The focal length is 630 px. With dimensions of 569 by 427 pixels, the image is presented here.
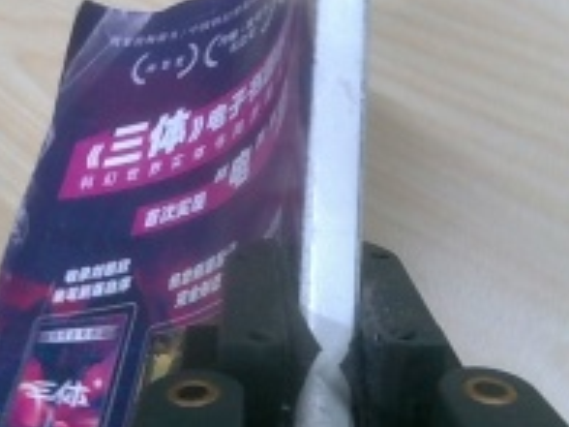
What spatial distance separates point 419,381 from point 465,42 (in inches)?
7.04

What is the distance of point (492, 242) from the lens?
19.5 centimetres

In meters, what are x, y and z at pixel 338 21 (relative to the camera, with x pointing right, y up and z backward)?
(0.009, 0.033, -0.110)

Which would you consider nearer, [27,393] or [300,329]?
[300,329]

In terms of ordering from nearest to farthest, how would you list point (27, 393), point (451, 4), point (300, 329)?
1. point (300, 329)
2. point (27, 393)
3. point (451, 4)

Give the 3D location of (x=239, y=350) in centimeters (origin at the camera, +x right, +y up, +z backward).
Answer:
(-0.6, -1.7, -7.7)

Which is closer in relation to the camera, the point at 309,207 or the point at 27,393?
the point at 309,207

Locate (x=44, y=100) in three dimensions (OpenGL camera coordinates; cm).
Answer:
(-10.1, 4.7, -26.1)

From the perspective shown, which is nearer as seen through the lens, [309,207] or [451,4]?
[309,207]

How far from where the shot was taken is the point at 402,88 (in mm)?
227

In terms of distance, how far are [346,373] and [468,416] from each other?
0.067 ft

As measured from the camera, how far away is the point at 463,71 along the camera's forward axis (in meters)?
0.23

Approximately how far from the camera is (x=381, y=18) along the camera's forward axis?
24.3cm

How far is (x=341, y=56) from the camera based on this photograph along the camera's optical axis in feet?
0.35

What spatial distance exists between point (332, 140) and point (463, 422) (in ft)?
0.16

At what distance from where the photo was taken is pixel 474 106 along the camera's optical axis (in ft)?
0.71

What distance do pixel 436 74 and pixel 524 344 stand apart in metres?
0.10

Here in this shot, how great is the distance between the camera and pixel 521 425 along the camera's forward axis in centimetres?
6.6

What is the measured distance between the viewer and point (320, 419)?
8.2 centimetres

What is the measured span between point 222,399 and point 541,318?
0.449 ft

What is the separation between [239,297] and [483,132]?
5.82 inches

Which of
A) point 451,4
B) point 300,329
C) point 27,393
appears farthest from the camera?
point 451,4

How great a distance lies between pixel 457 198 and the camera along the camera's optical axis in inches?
8.02
